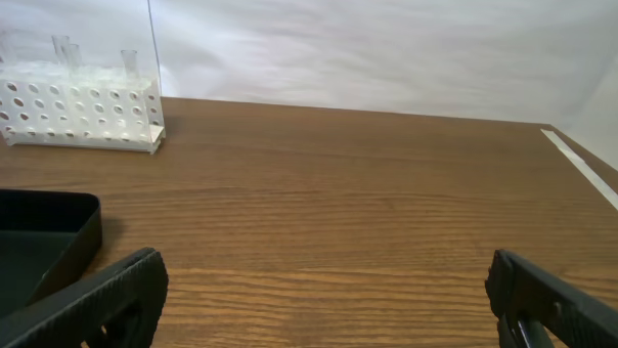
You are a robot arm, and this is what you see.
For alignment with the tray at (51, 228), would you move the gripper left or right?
left
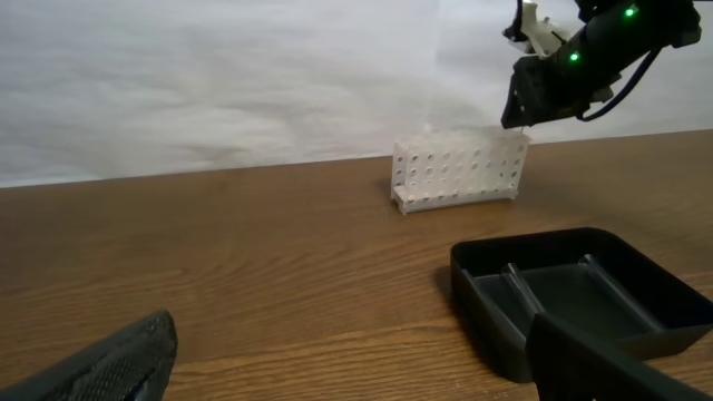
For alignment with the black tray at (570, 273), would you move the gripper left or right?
right
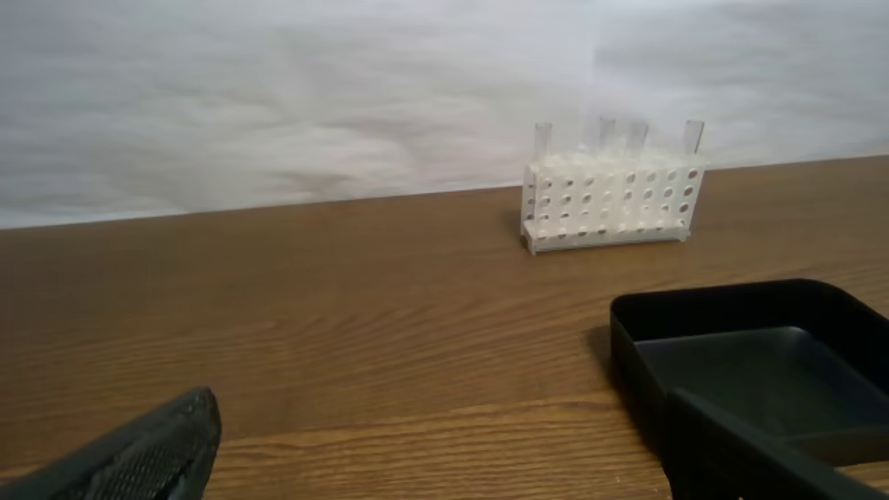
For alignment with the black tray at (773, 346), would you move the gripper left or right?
right
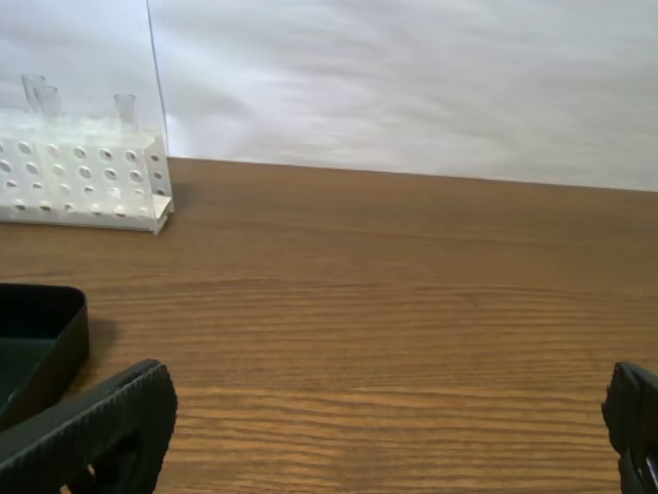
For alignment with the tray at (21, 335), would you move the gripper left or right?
left
